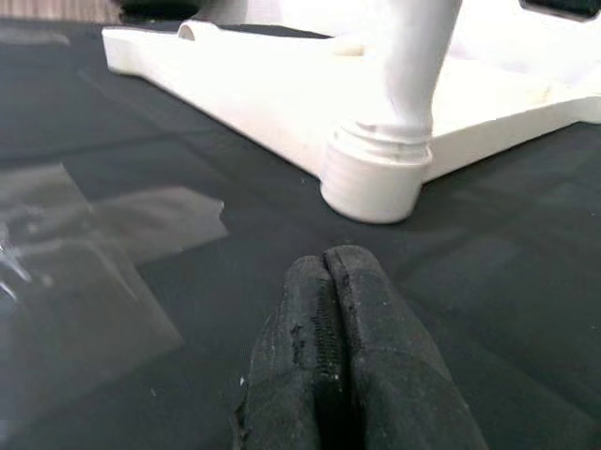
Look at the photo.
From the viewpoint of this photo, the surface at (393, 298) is 7 centimeters away.
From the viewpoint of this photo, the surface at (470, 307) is 17 centimeters away.
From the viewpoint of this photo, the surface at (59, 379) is 11 centimeters away.
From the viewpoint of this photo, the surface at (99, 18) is 118 centimeters away.
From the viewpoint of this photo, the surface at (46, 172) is 20 centimeters away.
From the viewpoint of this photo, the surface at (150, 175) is 22 centimeters away.
